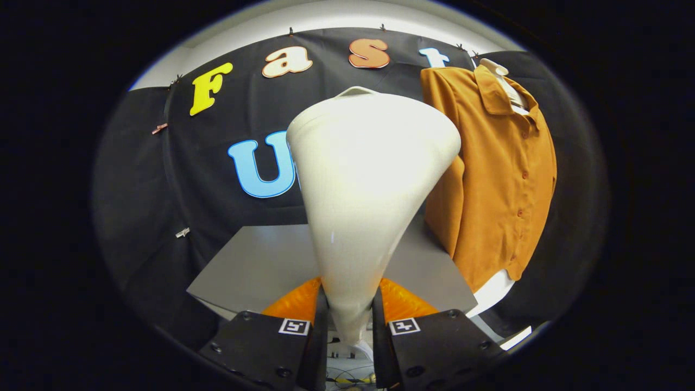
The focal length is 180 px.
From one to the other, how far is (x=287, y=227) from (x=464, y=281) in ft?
1.446

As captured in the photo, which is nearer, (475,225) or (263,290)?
(263,290)

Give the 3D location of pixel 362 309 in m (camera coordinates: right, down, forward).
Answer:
(0.008, 0.085, 0.103)

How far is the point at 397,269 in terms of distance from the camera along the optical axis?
0.926 feet

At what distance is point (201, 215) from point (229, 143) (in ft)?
1.645

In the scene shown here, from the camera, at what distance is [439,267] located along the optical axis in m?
0.266

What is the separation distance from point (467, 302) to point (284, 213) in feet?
2.600

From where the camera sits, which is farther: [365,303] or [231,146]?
[231,146]

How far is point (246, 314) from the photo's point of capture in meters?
0.062

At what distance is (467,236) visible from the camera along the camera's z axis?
0.889 ft

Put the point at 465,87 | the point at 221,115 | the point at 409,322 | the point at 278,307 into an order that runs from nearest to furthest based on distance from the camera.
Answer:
the point at 409,322 → the point at 278,307 → the point at 465,87 → the point at 221,115

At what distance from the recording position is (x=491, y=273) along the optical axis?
30.5cm

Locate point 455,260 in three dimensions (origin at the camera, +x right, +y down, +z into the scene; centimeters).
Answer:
(20.5, 13.1, 29.0)

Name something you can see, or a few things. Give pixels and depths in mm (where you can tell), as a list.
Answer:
- white garment steamer [369, 179]
- white hanger [499, 71]
- orange-brown button-up shirt [499, 174]: 244 mm

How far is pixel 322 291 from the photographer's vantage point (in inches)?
4.42

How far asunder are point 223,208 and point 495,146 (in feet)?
3.516

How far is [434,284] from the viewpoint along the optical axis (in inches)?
9.09

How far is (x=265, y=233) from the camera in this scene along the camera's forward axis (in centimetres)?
43.9
